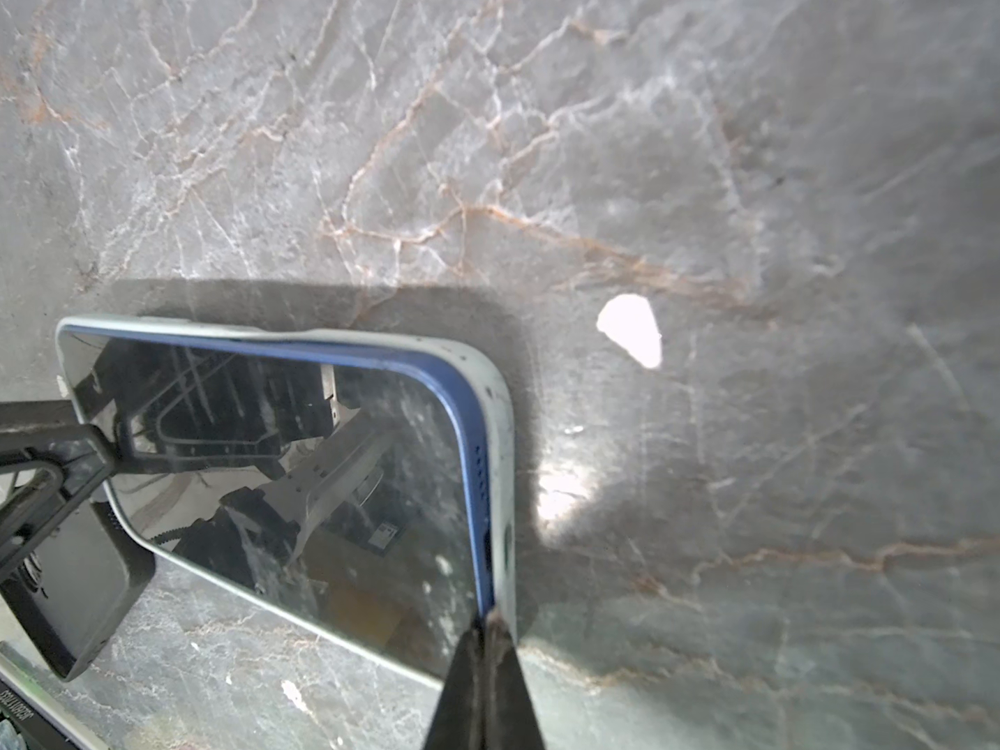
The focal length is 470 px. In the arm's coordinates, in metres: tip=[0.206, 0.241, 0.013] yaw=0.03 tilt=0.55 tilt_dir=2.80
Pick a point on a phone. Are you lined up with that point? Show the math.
Phone: pixel (317, 468)
Spot straight below the gripper: (507, 619)
Gap right in the image ≈ -0.039 m
Gap up in the image ≈ 0.031 m
Image right, in the arm's axes = (cos(yaw), sin(yaw)) = (cos(0.03), sin(0.03)) = (1.000, 0.030)
Image up, in the arm's axes = (-sin(yaw), cos(yaw)) = (-0.030, 1.000)
Move = gap right × image right + gap up × image up = -0.039 × (1.000, 0.030) + 0.031 × (-0.030, 1.000) = (-0.040, 0.030) m
New position = tip + move = (0.206, 0.241) + (-0.040, 0.030) = (0.166, 0.271) m
Length of the move = √((-0.040)² + 0.030²) = 0.050 m
Lined up (within 0.02 m)? 0.050 ≥ 0.02, so no
